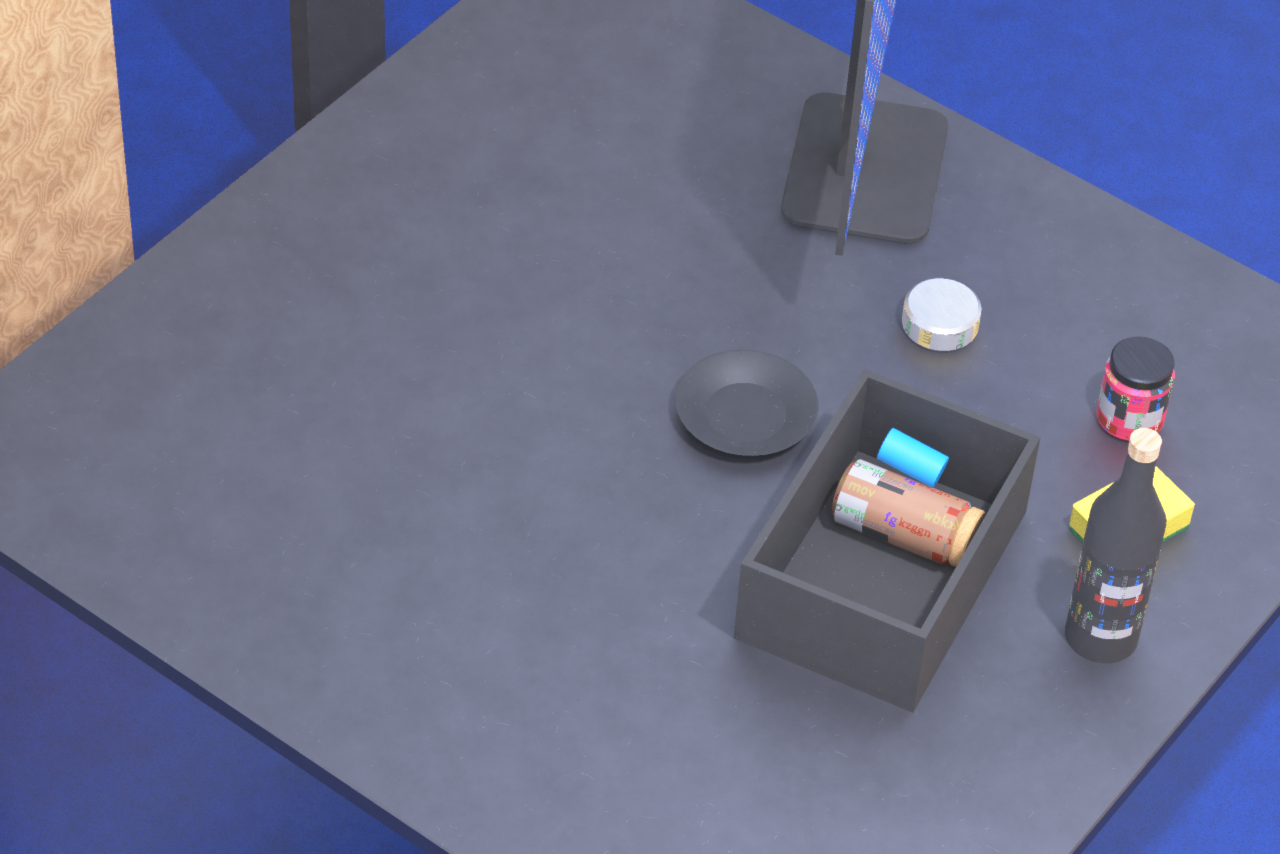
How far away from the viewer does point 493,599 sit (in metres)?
3.571

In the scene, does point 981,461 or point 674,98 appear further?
point 674,98

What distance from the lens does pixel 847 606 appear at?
11.255 ft

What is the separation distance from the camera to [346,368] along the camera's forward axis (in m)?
3.776

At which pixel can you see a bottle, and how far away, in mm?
(1118, 559), 3428 mm

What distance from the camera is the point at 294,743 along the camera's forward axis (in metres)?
3.439

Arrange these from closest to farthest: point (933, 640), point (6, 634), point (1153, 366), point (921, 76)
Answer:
point (933, 640) → point (1153, 366) → point (6, 634) → point (921, 76)

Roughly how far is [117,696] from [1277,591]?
1.522m

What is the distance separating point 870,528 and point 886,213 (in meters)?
0.494

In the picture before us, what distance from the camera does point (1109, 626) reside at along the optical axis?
3505mm

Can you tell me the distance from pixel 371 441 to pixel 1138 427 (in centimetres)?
82.0

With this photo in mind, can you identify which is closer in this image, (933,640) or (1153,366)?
(933,640)

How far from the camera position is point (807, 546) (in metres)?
3.633

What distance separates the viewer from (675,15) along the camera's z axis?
4.181 metres

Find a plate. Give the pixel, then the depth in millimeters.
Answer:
(747, 402), 3763 millimeters

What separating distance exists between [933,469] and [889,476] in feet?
0.156

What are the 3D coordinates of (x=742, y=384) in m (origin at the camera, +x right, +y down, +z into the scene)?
(0.111, -0.046, 3.780)

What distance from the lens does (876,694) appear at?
11.498ft

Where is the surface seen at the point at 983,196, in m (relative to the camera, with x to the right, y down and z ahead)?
(0.394, -0.264, 3.996)
